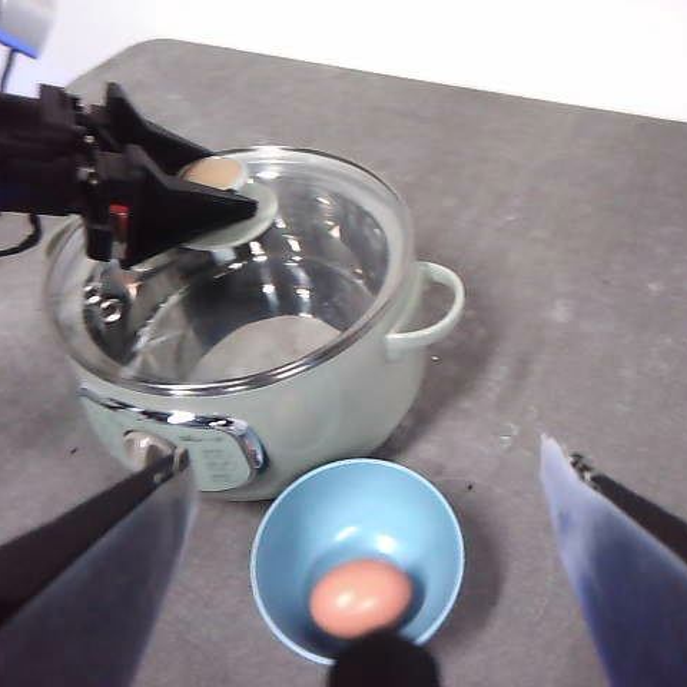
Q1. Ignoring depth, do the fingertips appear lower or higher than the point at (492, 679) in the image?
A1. higher

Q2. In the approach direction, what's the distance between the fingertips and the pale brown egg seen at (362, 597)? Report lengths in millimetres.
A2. about 172 mm

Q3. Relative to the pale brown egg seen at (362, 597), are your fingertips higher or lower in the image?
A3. higher

